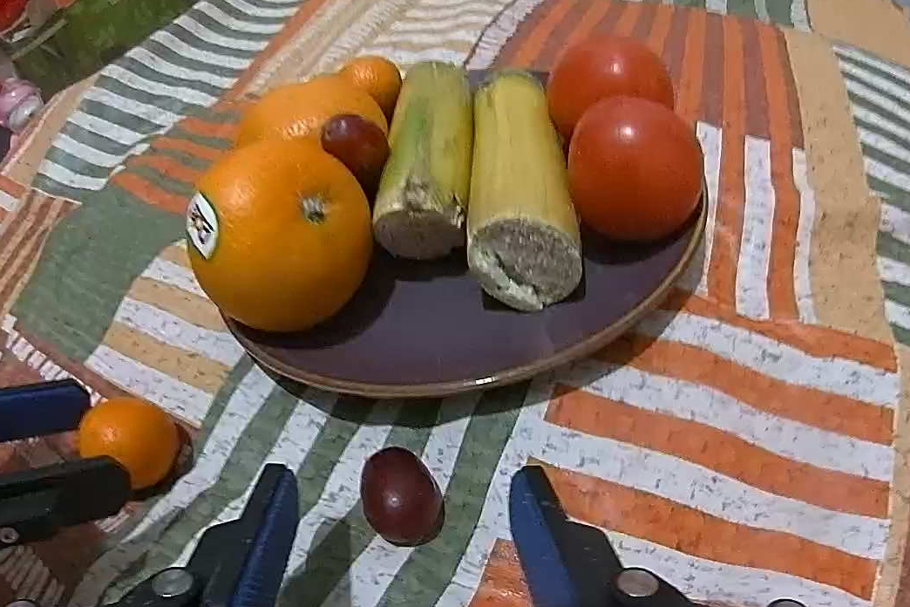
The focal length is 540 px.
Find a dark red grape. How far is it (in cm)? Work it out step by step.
Pixel: (400, 496)
Edges: (376, 451), (423, 545)
Apparent span = √((423 - 376)² + (545 - 451)²) = 105 px
Real span ≈ 2.8 cm
Distance from the camera = focal length × real span / apparent span = 540 × 2.8 / 105 = 14.4 cm
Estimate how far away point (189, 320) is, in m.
0.210
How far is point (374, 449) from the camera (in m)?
0.159
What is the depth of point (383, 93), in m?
0.231
